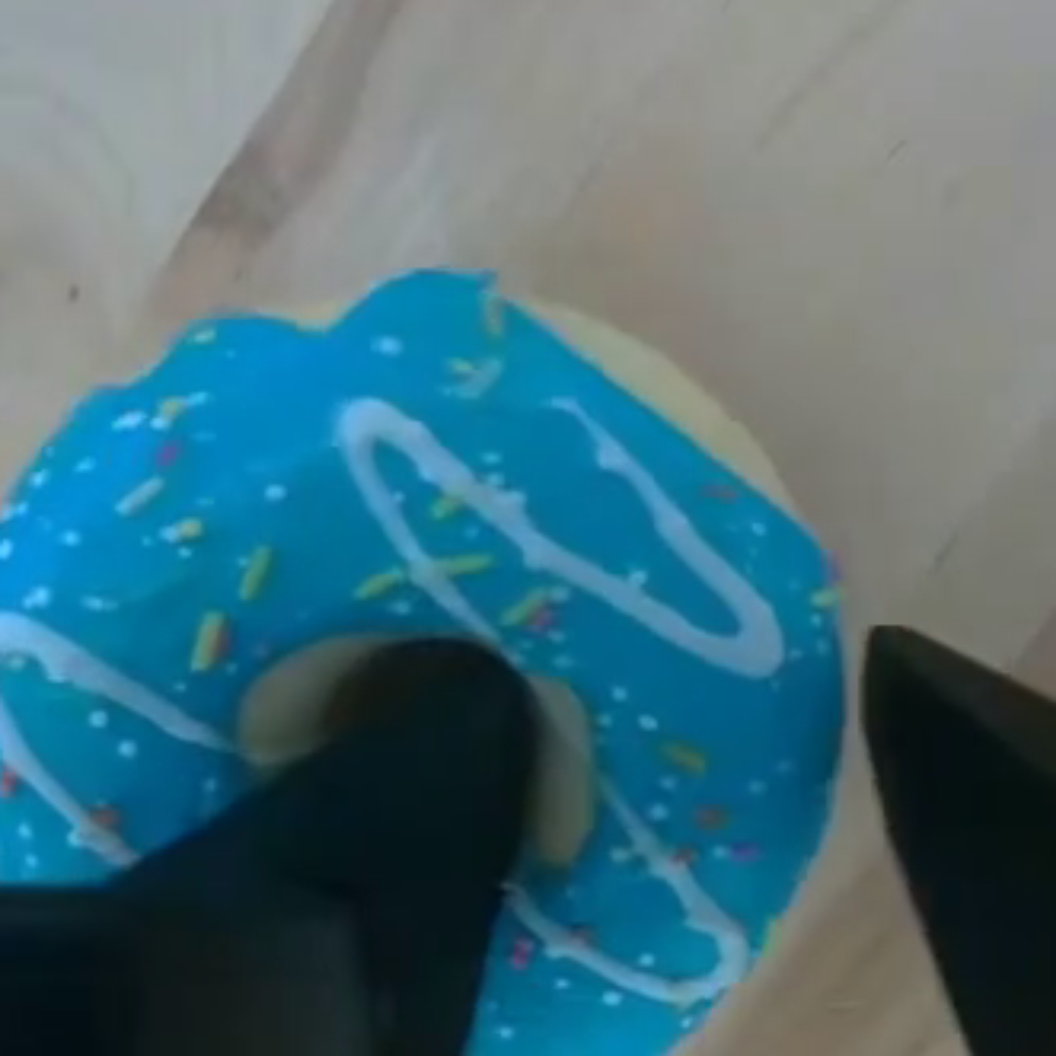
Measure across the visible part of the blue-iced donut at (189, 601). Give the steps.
True span ≈ 7.4 cm
Edges: (11, 494), (831, 796)
Span in the image = sqrt((831 - 11)^2 + (796 - 494)^2) = 874 px
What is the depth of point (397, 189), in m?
0.11
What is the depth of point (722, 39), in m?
0.11
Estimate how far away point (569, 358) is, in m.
0.08
